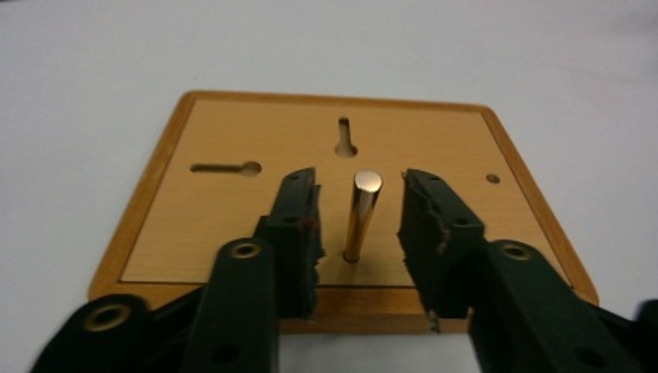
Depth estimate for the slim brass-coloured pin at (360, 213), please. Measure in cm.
8.6 cm
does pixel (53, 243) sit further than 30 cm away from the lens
no
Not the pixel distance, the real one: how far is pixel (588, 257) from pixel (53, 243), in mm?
233 mm
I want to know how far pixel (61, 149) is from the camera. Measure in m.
0.174 m
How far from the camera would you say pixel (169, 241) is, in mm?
120 mm
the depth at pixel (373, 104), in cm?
18.5 cm
